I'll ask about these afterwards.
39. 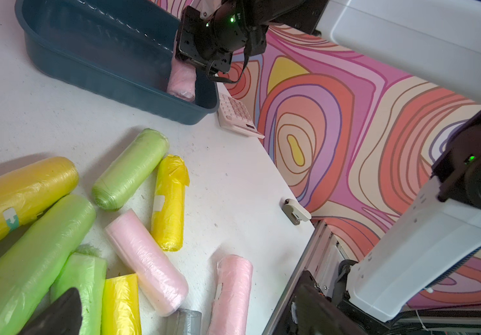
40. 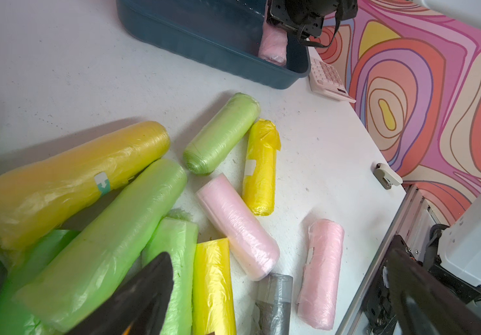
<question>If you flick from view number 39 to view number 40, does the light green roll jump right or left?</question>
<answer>right</answer>
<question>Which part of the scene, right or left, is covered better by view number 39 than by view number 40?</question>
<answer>right</answer>
